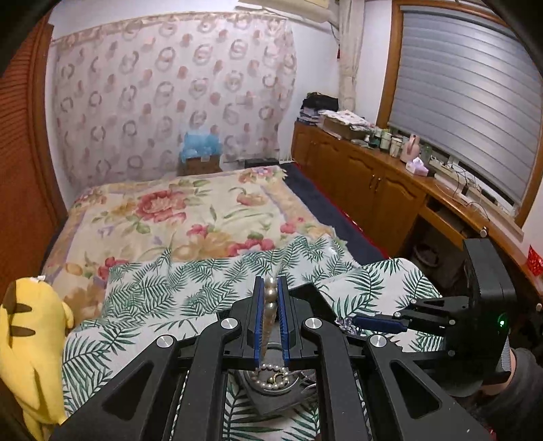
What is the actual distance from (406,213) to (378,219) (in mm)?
245

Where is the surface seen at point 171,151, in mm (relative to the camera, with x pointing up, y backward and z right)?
(725, -1643, -901)

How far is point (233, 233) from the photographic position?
32.44 inches

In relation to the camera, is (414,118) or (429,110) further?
(414,118)

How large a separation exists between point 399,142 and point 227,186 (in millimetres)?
1344

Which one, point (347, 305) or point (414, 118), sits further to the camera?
point (414, 118)

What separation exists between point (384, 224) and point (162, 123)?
1956mm

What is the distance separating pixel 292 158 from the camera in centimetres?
221.1

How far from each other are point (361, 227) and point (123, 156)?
2.12m

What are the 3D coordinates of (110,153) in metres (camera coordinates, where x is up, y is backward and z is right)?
(0.687, -1.346, -1.418)

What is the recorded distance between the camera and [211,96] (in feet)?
4.96

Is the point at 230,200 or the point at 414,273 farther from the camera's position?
the point at 230,200

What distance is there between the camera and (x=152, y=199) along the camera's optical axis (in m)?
0.95

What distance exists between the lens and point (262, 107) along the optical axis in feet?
5.68

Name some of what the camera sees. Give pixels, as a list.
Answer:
- pearl necklace [270,305]
- yellow plush toy [30,339]

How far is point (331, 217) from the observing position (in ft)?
3.32

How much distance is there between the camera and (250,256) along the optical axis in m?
0.71

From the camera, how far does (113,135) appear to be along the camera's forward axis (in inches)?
49.90
